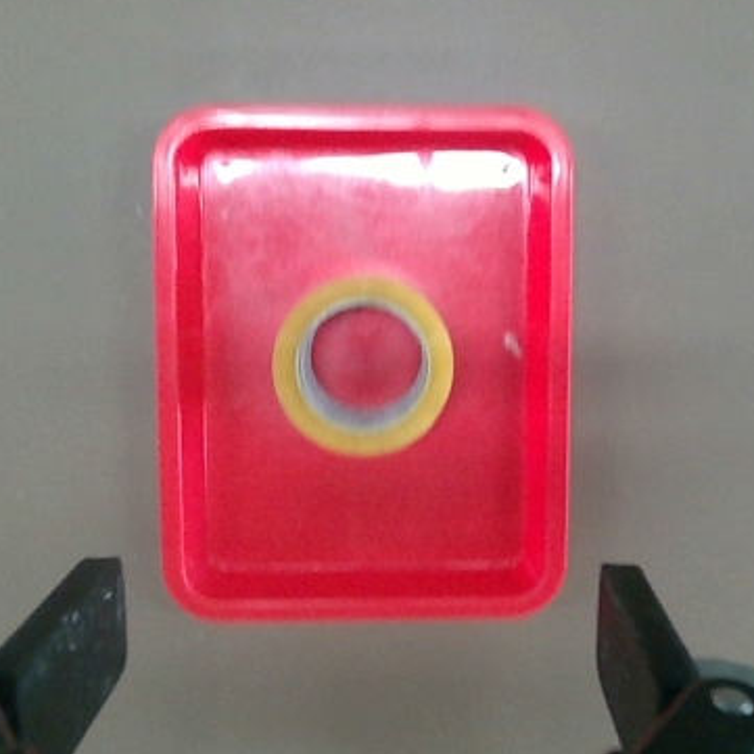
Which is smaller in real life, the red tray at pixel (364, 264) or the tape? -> The tape.
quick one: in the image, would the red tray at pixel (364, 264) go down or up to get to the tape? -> Down.
